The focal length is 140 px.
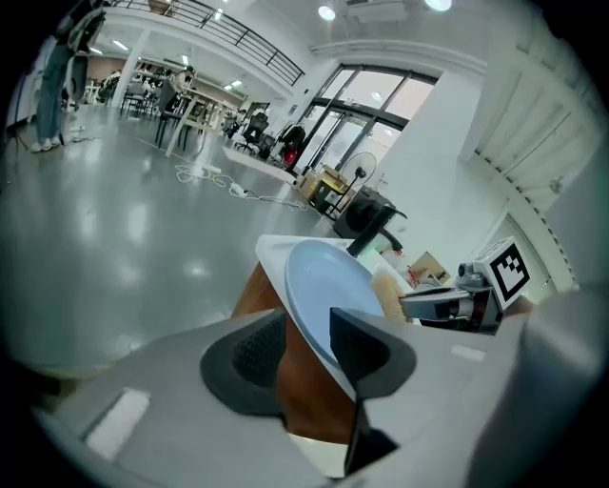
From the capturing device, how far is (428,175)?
75.71 inches

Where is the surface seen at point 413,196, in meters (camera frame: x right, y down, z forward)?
(1.872, -0.777, 2.122)

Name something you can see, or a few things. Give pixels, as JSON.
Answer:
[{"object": "plate", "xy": [324, 287]}]

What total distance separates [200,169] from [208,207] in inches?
28.56

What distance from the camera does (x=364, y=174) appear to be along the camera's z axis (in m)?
2.541

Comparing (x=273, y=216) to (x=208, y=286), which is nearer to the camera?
(x=208, y=286)

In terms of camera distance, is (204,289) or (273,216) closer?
(204,289)

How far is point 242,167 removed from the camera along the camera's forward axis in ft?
6.698

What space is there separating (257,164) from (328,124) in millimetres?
2488

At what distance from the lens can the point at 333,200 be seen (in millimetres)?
2594

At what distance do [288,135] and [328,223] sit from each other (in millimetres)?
2999

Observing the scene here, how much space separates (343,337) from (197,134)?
3.844 metres

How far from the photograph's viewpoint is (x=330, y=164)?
3456 mm

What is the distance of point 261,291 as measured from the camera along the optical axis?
0.230 meters

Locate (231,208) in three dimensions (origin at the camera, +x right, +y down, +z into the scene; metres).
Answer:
(-0.625, -0.276, 1.110)

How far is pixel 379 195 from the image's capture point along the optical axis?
183.9 cm

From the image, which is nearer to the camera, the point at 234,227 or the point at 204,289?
the point at 204,289

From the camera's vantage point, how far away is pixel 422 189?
201.1 centimetres
